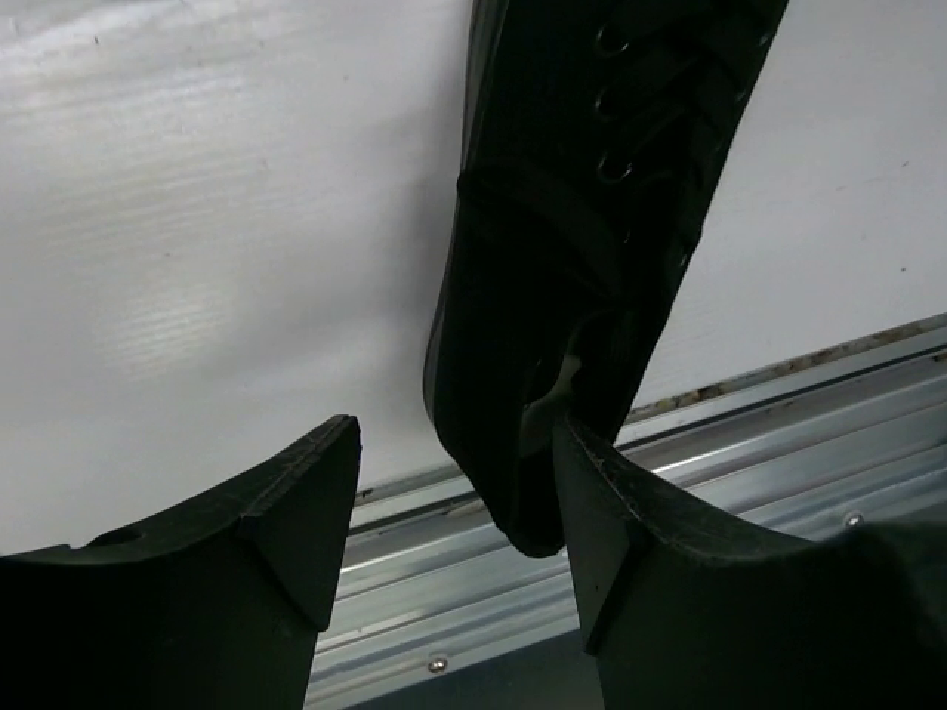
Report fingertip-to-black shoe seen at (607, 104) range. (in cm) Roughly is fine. I'd put it at 9 cm.
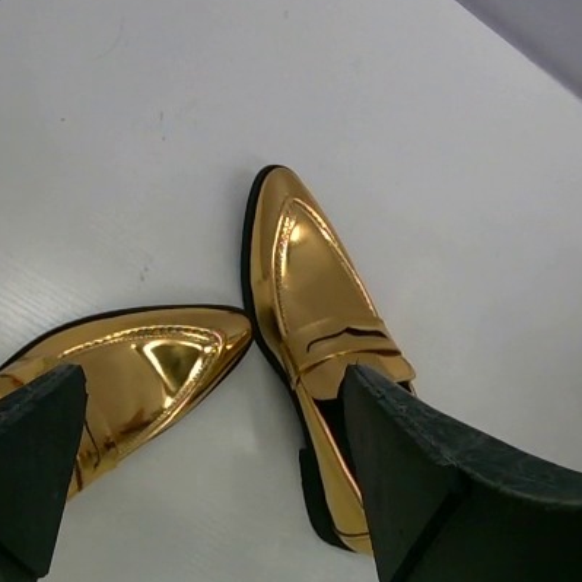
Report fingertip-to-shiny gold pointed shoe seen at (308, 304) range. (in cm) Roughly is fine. I'd put it at 25 cm.
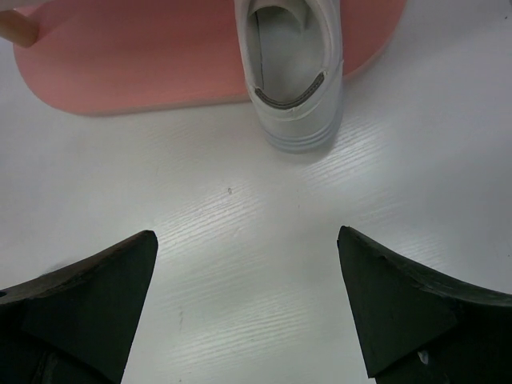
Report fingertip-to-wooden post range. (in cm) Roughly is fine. I'd put it at 33 cm.
